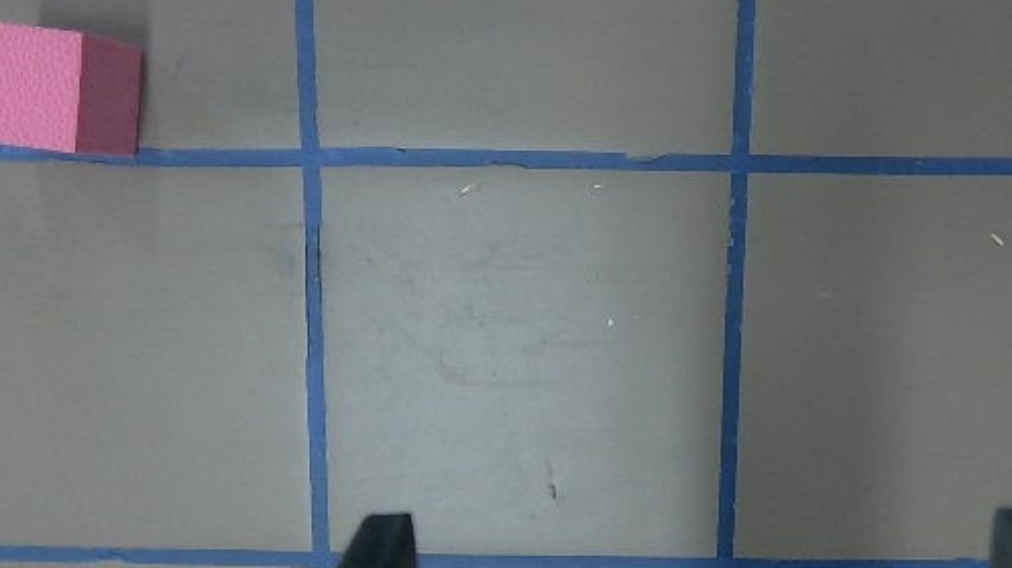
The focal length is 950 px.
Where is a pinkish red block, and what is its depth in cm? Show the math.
Pixel: (43, 86)
Edge pixels: (43, 149), (57, 30)
Size in the image = √((57 - 43)² + (149 - 30)²) = 120 px
Actual size ≈ 5.9 cm
Depth = focal length × actual size / size in the image = 950 × 5.9 / 120 = 46.7 cm
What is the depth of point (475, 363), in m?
0.549
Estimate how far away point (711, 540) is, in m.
0.567
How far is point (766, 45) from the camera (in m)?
0.523
